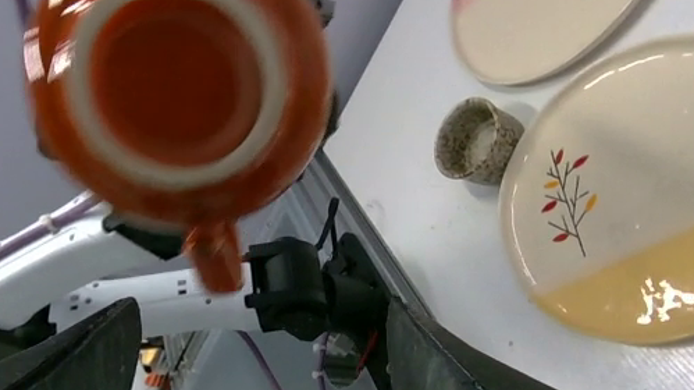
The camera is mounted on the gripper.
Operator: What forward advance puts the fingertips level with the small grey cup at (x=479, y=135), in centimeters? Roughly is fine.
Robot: About 32 centimeters
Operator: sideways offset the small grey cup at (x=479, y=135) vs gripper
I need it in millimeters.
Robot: 186 millimeters right
